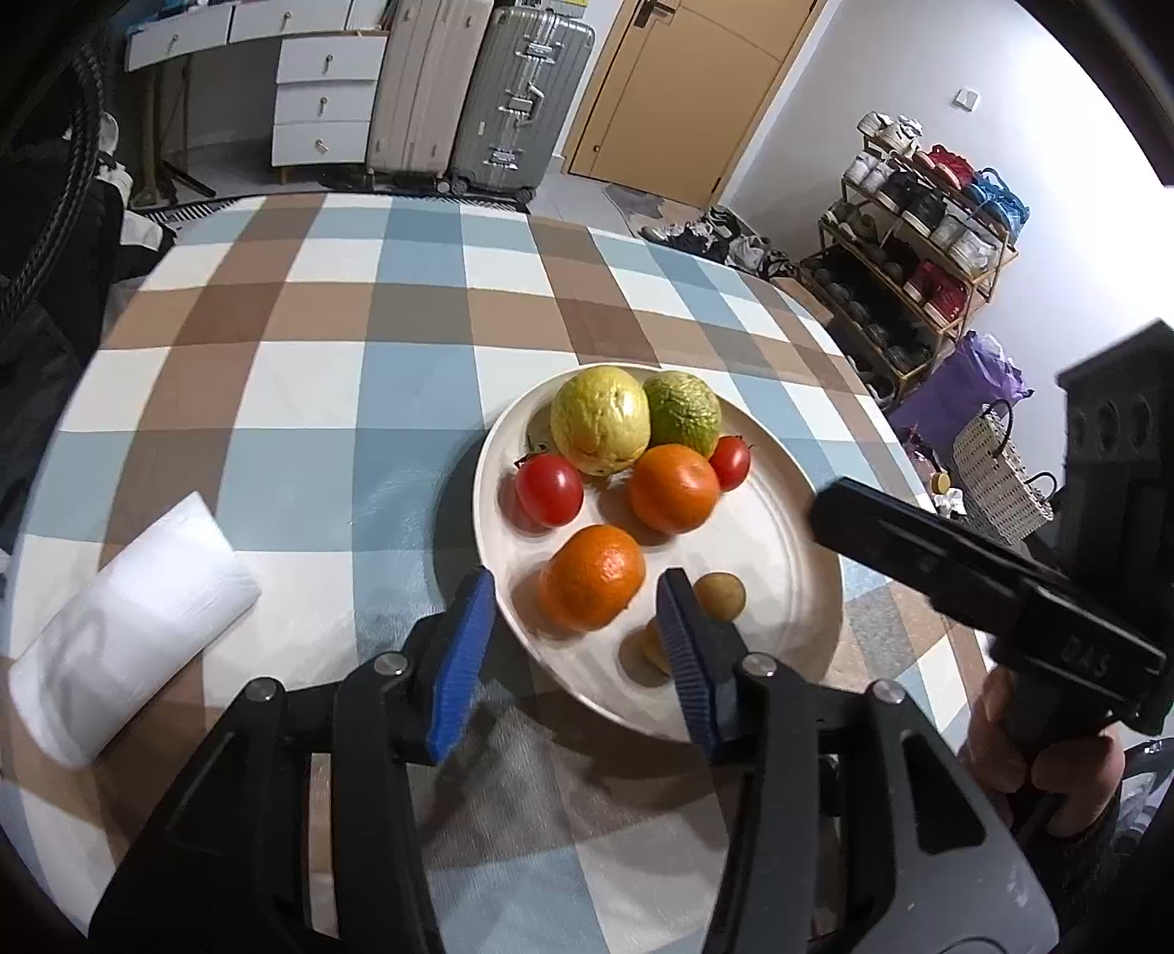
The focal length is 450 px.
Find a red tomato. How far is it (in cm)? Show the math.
Position in the image: (548, 481)
Opposite edges: (541, 454), (559, 525)
Size in the image = sqrt((559 - 541)^2 + (525 - 454)^2) = 73 px
Physical size: about 3.0 cm
Depth = focal length * physical size / size in the image = 450 * 3.0 / 73 = 18.5 cm
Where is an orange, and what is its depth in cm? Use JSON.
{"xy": [593, 577], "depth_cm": 14.9}
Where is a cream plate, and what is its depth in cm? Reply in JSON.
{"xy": [756, 534], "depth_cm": 23.8}
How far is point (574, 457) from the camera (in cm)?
20.2
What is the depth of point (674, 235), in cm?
154.5
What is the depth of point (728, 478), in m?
0.232
